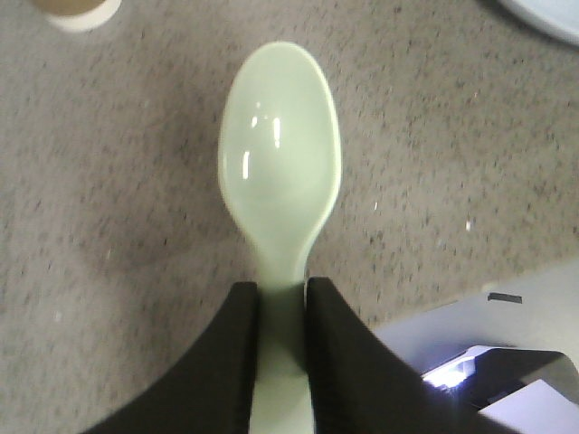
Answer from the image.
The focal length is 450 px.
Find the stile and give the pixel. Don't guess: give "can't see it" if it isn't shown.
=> can't see it
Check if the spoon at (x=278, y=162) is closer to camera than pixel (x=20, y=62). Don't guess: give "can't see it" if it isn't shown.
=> Yep
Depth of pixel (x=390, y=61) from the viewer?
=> Roughly 297 mm
